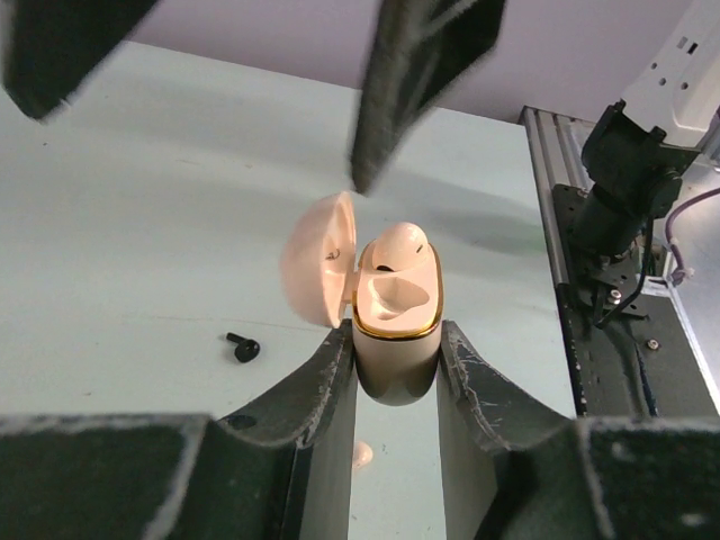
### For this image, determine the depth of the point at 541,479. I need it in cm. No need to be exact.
approx. 5 centimeters

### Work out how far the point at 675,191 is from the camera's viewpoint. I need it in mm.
approx. 400 millimeters

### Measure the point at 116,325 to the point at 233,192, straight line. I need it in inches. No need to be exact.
approx. 7 inches

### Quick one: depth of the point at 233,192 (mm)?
approx. 497 millimeters

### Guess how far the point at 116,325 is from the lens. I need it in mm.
approx. 373 millimeters

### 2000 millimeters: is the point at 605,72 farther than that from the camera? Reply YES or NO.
NO

